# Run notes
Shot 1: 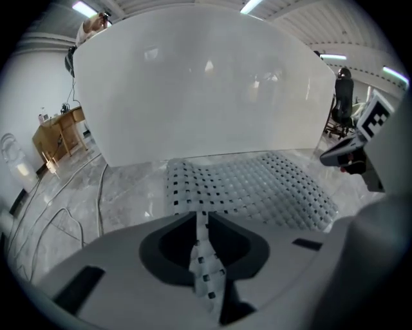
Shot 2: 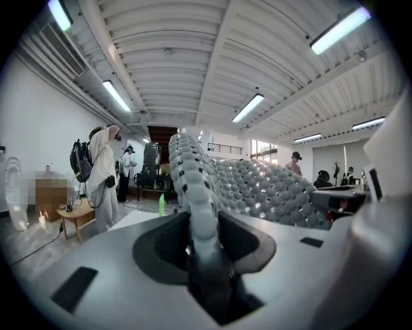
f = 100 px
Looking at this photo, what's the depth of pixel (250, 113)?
250.4 cm.

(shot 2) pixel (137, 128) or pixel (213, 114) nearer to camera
Pixel (213, 114).

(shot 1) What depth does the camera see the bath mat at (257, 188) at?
26.8 cm.

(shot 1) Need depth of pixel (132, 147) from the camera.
34.7 cm.

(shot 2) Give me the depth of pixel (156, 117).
300.3 cm.

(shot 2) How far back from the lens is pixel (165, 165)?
311.6 cm.

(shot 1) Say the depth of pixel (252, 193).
25.5 cm.

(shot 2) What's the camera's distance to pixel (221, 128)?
346.2 cm.

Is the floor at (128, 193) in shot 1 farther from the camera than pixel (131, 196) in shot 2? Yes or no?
No.

